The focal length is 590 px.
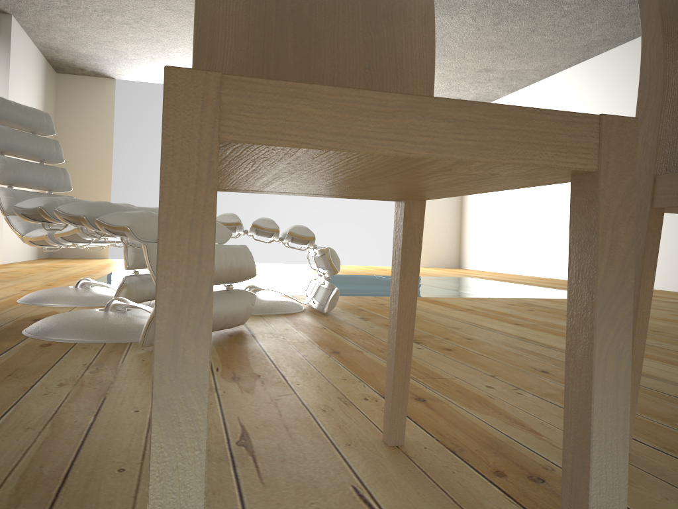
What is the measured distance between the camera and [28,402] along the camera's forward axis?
1.10 m

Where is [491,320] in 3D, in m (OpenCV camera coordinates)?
(0.68, 0.37, 2.62)

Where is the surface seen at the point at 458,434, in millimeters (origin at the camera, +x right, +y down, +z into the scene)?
(204, 336, 1000)

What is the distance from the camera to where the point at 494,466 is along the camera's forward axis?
0.86 m

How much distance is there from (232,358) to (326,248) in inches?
41.3

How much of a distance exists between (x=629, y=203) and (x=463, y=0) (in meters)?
5.04

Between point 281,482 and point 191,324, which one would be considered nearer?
point 191,324

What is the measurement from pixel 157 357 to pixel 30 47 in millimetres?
7233

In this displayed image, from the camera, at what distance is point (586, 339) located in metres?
0.52

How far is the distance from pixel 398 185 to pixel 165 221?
1.12 ft

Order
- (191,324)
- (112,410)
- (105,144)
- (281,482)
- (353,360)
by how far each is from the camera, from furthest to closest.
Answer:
1. (105,144)
2. (353,360)
3. (112,410)
4. (281,482)
5. (191,324)

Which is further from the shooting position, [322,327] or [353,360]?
[322,327]

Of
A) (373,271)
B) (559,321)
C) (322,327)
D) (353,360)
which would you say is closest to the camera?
(353,360)

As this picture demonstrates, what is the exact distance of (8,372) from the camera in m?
1.33

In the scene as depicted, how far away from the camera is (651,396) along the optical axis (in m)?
1.32

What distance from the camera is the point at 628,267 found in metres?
0.52

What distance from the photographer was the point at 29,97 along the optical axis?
21.3 feet

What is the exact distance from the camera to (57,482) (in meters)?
0.75

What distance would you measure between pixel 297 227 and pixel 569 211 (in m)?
5.00

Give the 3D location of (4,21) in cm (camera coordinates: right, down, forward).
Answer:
(-327, -210, 574)

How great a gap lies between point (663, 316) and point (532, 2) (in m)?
3.14

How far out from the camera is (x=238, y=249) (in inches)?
78.6

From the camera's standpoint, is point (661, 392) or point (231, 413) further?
point (661, 392)
